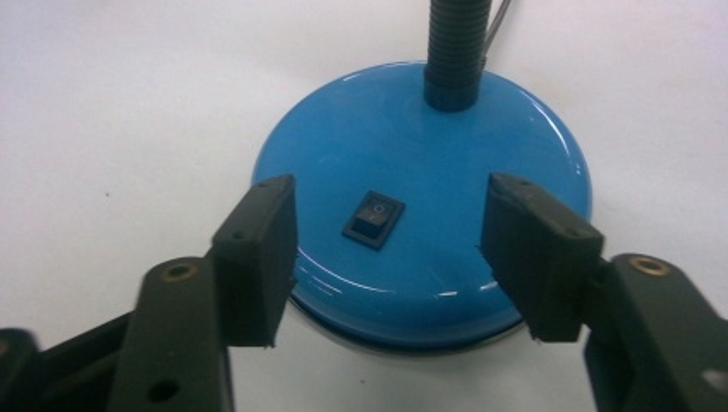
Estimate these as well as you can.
In the real world, how wide is the black rocker switch located at [370, 225], in inches? Answer in JSON. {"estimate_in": 0.6}
